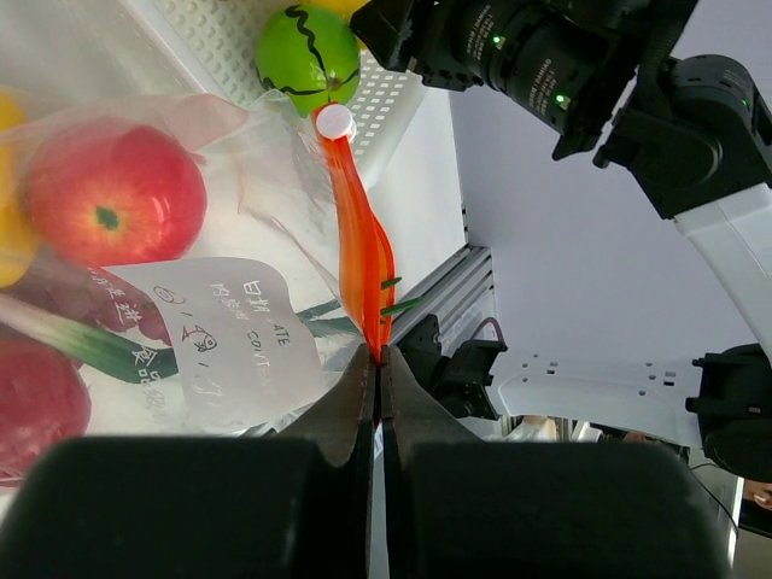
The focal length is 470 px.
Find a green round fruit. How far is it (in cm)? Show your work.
Location: (306, 53)
Endpoints: (258, 73), (356, 43)
Apparent size = √((356 - 258)² + (73 - 43)²) = 102 px
Actual size ≈ 7.9 cm
Depth = focal length · actual size / apparent size = 470 · 7.9 / 102 = 36.4 cm
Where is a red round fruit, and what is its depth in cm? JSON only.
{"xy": [116, 193], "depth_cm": 21.3}
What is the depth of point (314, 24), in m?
0.339
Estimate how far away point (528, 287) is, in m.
0.821
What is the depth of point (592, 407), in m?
0.444
